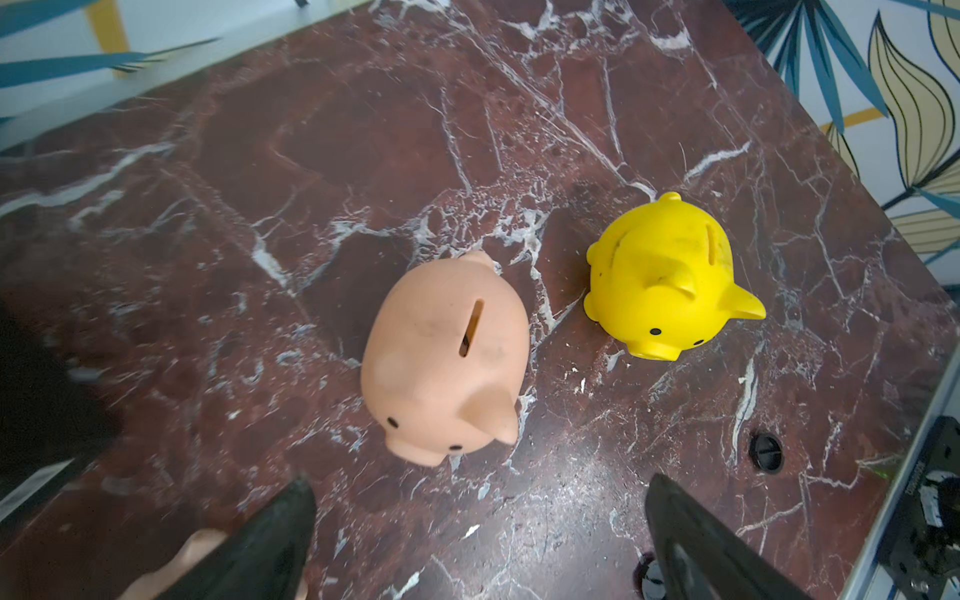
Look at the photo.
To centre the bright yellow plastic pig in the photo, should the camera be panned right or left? Right.
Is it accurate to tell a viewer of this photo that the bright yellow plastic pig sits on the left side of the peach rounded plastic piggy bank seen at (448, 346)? No.
